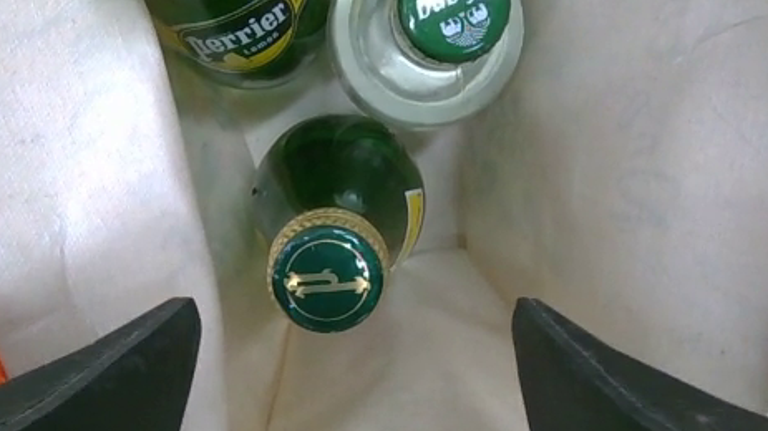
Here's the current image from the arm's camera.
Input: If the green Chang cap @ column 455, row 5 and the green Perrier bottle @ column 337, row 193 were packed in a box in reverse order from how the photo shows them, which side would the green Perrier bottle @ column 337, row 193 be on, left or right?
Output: Right
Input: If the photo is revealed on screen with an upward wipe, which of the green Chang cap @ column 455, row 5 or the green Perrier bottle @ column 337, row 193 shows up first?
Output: The green Perrier bottle
